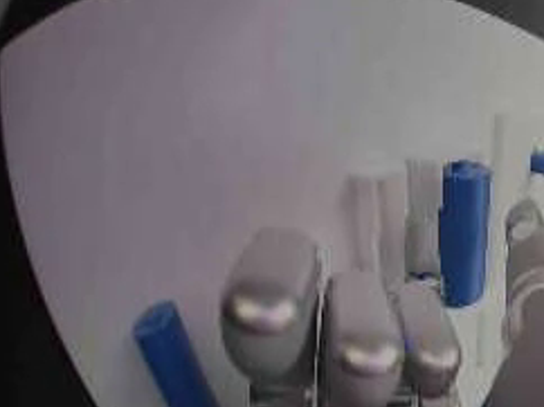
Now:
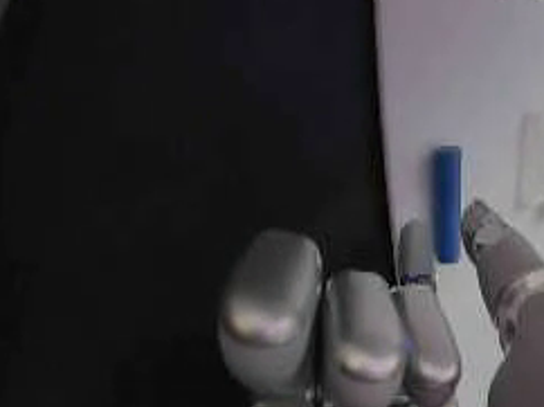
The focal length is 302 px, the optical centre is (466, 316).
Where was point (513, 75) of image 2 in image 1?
[314, 126]
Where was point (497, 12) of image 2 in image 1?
[262, 26]
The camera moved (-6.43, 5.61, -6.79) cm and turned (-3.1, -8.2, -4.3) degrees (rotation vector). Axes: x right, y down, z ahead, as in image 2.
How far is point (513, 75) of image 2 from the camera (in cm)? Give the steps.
Same point in image 1: (314, 126)
Lens distortion: too large to triangulate
Depth by eye ≈ 16.1 cm
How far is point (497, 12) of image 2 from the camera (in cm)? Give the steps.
Same point in image 1: (262, 26)
Lens distortion: too large to triangulate
Depth by eye ≈ 13.4 cm
